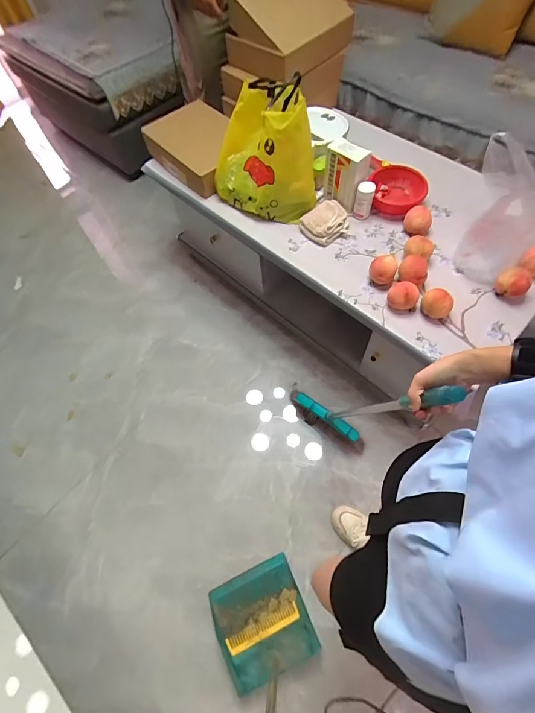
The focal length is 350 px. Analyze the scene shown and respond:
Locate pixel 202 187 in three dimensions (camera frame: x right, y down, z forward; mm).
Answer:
(-210, -547, 1142)

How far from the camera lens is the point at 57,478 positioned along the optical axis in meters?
1.201

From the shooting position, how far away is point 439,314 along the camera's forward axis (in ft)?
2.944

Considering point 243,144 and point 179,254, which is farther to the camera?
point 179,254

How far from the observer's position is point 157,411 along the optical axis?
4.368 feet

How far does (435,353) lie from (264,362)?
66.4 cm

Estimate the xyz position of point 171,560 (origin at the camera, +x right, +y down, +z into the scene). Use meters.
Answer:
(-0.295, 0.628, 1.087)

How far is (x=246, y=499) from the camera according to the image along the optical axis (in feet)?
3.831

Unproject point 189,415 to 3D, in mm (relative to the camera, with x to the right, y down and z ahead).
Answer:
(-285, 216, 1293)

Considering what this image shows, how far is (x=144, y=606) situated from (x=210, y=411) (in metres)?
0.621

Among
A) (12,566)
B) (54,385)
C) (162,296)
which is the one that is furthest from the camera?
(162,296)

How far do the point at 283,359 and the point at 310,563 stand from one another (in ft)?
2.321

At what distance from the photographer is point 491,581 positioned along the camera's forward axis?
0.232m

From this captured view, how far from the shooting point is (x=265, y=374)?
1367 millimetres

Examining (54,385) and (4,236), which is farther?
(4,236)

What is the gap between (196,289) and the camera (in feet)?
5.053

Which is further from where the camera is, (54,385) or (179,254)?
(179,254)

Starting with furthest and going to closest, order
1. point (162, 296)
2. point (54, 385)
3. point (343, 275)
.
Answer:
point (162, 296) → point (54, 385) → point (343, 275)

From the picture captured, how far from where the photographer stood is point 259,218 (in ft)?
3.543

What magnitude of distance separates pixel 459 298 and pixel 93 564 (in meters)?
1.360

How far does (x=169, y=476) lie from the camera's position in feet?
3.842

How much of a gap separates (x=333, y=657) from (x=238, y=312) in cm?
117.4

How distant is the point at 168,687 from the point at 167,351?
105.1cm
